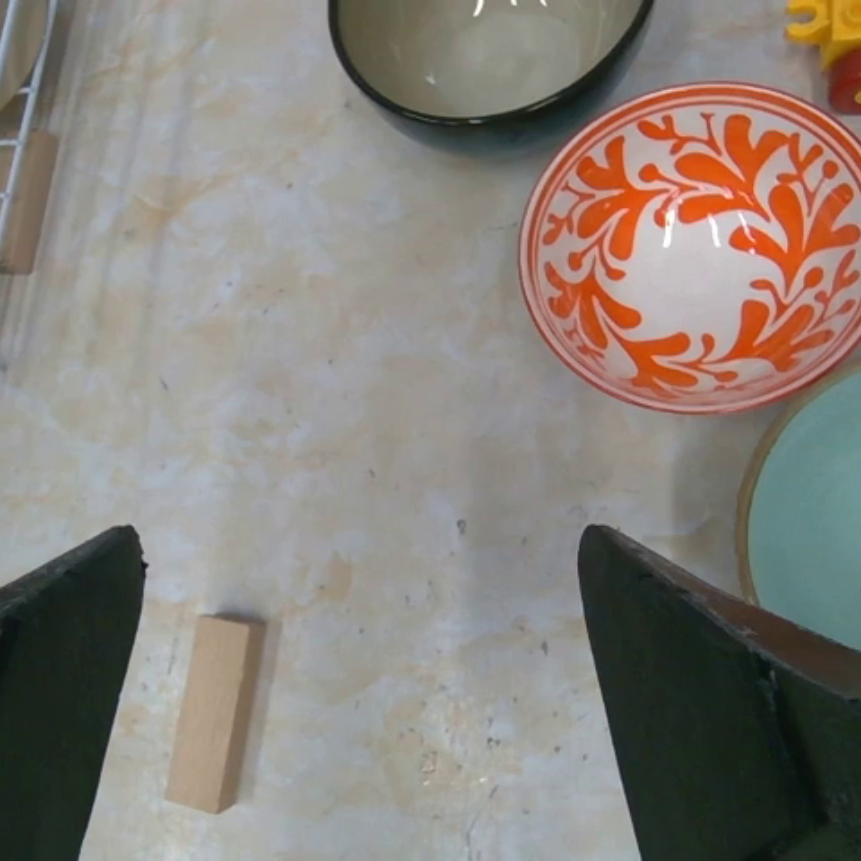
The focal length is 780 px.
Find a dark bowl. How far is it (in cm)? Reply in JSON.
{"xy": [488, 72], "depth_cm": 33.5}
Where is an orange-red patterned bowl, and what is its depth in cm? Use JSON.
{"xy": [711, 243], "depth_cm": 29.2}
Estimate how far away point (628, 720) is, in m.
0.121
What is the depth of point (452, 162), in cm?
34.5
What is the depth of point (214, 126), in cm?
38.7
